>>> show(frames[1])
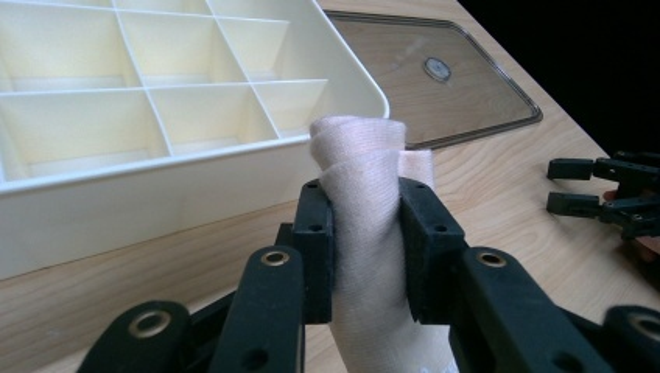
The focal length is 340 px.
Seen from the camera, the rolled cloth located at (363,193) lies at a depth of 87 mm.
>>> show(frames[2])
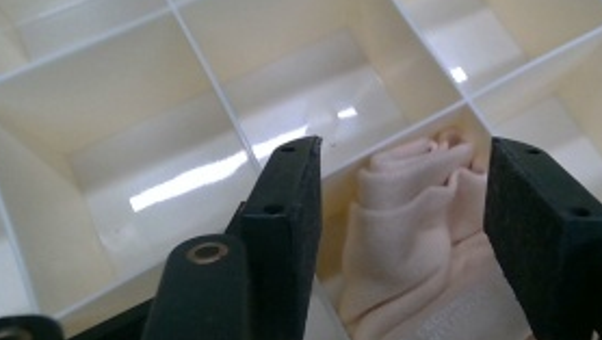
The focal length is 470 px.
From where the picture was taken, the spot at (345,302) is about 125 mm away.
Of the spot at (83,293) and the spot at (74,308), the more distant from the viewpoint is the spot at (83,293).
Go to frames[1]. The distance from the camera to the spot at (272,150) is 146 mm.
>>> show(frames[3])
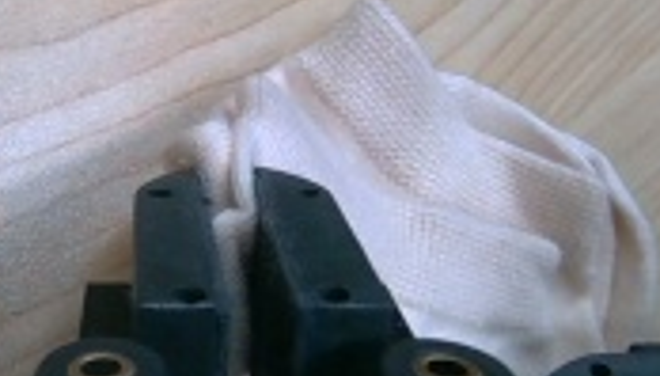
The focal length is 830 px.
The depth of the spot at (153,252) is 86 mm.
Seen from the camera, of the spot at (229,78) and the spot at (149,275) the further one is the spot at (229,78).
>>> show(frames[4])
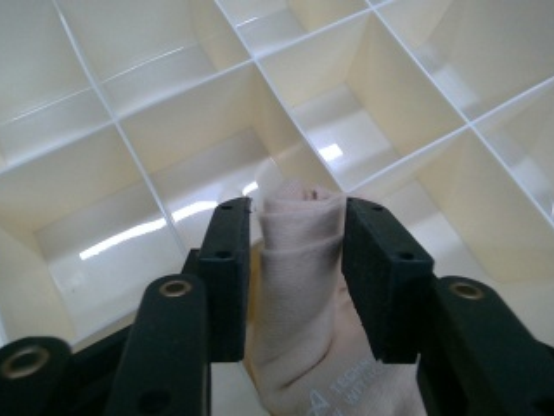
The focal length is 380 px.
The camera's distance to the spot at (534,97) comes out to 164 mm.
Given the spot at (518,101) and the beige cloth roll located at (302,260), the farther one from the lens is the spot at (518,101).
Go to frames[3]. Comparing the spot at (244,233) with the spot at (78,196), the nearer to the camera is the spot at (244,233).
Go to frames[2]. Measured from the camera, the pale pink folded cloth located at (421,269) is 118 mm away.
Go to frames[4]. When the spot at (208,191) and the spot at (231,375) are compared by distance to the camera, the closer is the spot at (231,375).
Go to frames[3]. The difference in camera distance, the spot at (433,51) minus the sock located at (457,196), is 56 mm.
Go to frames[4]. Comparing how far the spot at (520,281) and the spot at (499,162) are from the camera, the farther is the spot at (520,281).
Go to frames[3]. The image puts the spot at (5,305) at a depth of 114 mm.
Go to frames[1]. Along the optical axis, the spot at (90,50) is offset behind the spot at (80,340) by 51 mm.
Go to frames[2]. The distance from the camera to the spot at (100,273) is 152 mm.
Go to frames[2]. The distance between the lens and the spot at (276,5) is 155 mm.
